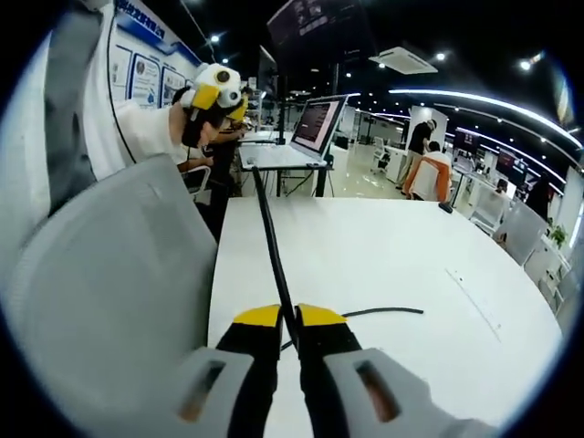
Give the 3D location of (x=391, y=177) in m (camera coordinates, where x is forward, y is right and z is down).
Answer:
(3.615, 2.102, -0.882)

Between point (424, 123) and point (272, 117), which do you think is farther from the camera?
point (272, 117)

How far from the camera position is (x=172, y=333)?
207 millimetres

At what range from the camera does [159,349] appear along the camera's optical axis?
0.170 metres

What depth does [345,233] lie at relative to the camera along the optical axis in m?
0.518

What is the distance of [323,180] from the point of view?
774 millimetres

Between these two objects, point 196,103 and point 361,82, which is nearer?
point 196,103

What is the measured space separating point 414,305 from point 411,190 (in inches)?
98.35

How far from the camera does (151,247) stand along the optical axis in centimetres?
24.0

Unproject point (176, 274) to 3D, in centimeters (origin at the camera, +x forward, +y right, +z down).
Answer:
(27.7, -19.7, 9.4)

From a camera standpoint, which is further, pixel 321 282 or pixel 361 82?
pixel 361 82

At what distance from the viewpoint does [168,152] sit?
0.976ft

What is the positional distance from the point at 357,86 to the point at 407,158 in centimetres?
282.0

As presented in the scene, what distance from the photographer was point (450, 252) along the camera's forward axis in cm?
45.4

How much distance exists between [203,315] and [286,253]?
0.223m

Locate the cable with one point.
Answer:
(272, 236)

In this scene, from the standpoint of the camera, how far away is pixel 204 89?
0.153 m

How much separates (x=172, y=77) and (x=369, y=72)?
4.237 metres
